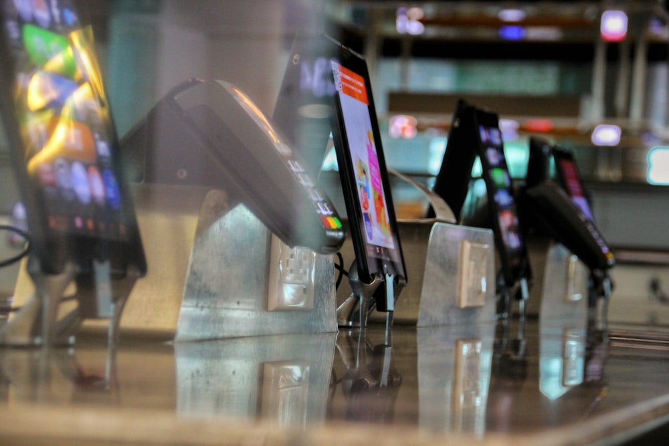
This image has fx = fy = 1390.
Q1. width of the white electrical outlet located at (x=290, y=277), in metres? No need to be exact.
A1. 0.06 metres

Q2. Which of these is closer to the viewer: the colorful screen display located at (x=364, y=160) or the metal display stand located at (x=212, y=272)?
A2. The metal display stand

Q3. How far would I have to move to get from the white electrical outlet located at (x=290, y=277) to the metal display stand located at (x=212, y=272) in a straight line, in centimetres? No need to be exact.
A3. 19 centimetres

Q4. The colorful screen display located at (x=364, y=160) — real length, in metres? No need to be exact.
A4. 0.31 metres

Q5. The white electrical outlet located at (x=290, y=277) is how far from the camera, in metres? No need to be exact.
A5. 1.93 metres

